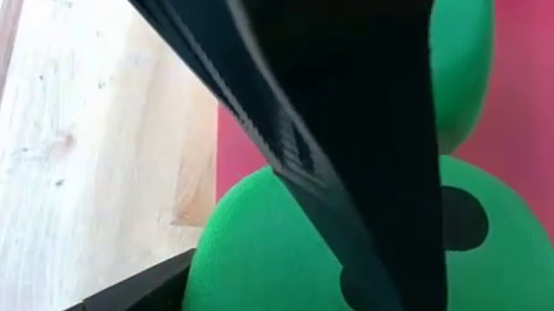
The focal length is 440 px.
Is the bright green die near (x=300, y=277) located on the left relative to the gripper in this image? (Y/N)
Y
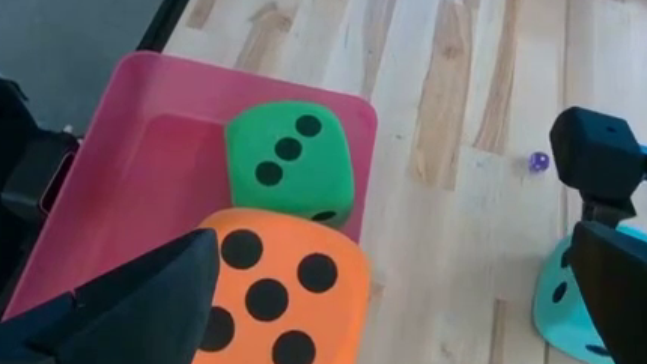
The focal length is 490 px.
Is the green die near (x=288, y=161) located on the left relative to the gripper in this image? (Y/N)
Y
